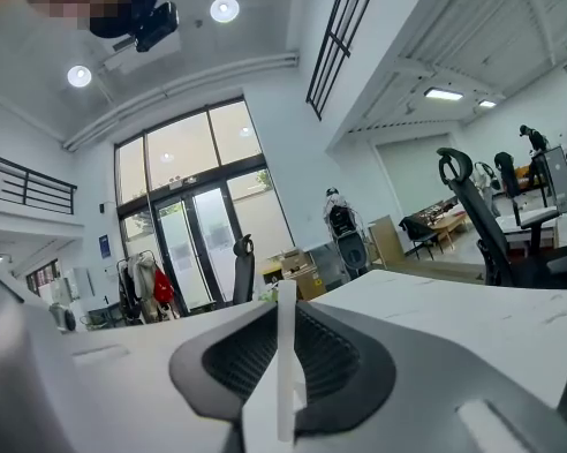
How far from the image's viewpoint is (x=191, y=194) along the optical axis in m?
3.242

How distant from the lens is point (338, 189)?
313.0cm

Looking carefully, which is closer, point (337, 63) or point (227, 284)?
point (337, 63)

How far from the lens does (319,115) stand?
10.193ft

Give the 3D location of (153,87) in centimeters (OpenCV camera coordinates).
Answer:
(-283.5, -296.1, 259.2)

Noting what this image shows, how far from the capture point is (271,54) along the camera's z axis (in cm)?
275.2

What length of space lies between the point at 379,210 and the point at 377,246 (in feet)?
3.259

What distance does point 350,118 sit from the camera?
7.347 feet

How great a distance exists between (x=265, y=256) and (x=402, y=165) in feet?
11.500

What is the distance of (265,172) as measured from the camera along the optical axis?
3.405 metres

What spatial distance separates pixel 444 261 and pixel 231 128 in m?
4.717

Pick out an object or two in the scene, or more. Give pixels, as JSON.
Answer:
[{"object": "straw", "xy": [286, 326]}]

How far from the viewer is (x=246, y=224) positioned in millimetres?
3298

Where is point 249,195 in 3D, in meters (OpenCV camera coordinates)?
(-0.670, -0.609, 3.354)

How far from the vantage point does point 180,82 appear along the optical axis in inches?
105.38

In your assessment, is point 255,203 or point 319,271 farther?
point 255,203

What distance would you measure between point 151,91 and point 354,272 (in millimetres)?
5108
